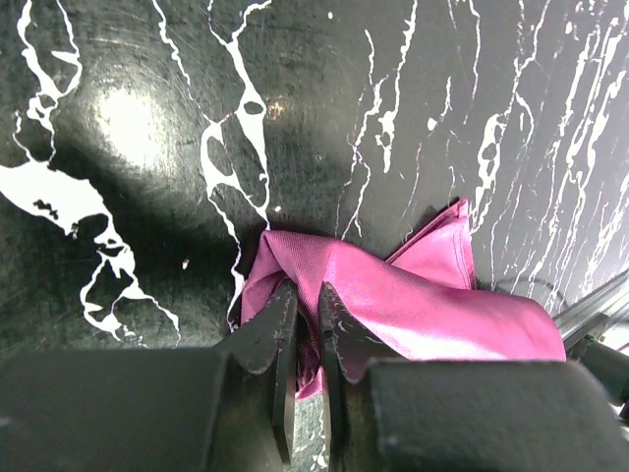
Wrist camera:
Query: Please report the distance between the lens and pixel (137, 175). [cm] Digits only.
Result: 11.2
Query: Find the distance between pixel (302, 418) and the camera. [cm] Digits only.
Result: 19.7
Query: What's the camera depth reading for pixel (191, 319) (cm)? Digits only.
Result: 13.8
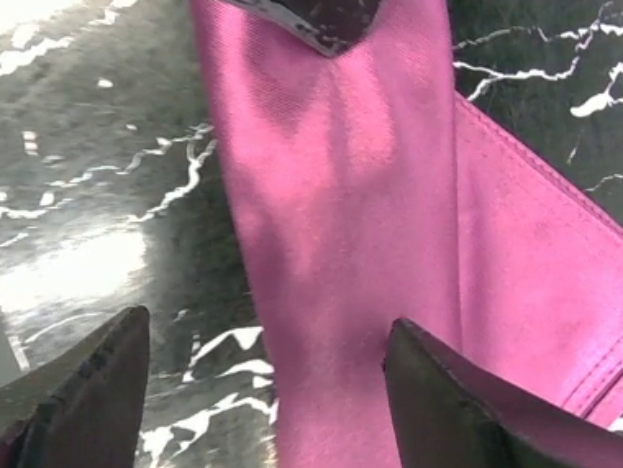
Query: Please report the distance between the lens and pixel (195, 174). [cm] Digits only.
Result: 17.9
Query: Find the distance between pixel (572, 64) and the camera. [cm] Digits only.
Result: 18.3
Query: What's the camera depth reading for pixel (386, 33) (cm)? Digits only.
Result: 15.8
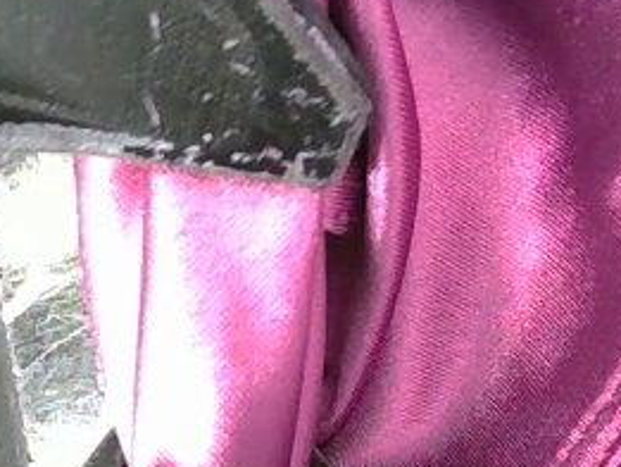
Query: Please report the distance between the lens and pixel (384, 437). [cm] Digits only.
Result: 12.4
Query: Find the distance between pixel (165, 310) and the camera. [cm] Digits only.
Result: 10.1
Query: What's the camera depth reading for pixel (591, 277) (cm)? Digits only.
Result: 11.4
